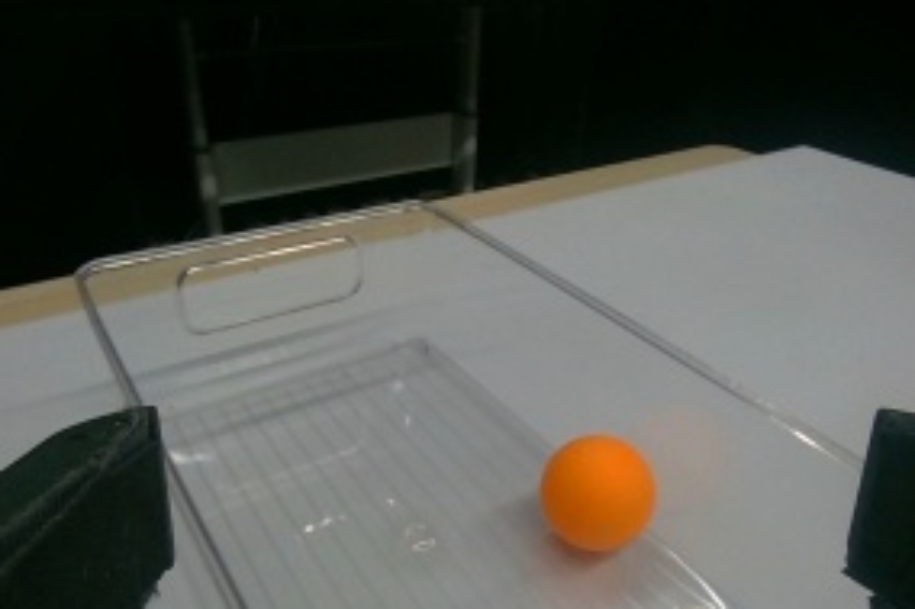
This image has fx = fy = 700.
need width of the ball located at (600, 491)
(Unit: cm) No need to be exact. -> The estimated width of the ball located at (600, 491) is 4 centimetres.
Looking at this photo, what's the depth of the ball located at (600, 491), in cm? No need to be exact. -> In camera coordinates, the ball located at (600, 491) has a depth of 24 centimetres.
